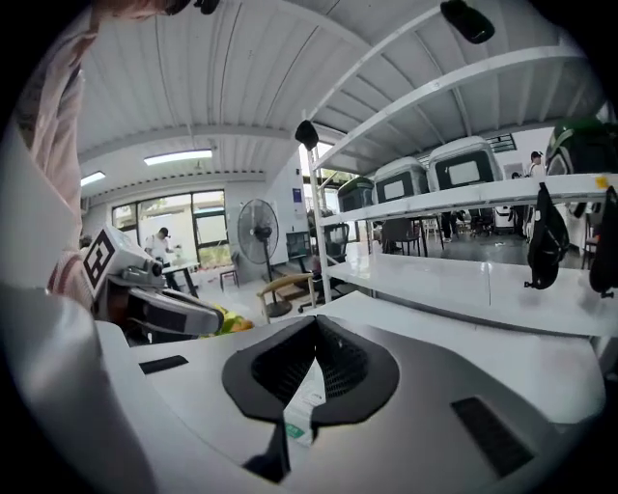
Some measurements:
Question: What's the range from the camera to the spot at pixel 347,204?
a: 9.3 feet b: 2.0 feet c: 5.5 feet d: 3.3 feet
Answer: d

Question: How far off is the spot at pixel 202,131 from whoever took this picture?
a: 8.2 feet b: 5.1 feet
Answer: b

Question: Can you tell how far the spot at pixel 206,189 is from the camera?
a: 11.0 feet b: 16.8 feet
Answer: a

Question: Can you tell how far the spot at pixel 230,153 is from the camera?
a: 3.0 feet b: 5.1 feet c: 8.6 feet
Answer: c

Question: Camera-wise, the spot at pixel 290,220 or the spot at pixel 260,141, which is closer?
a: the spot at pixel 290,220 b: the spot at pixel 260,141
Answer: b

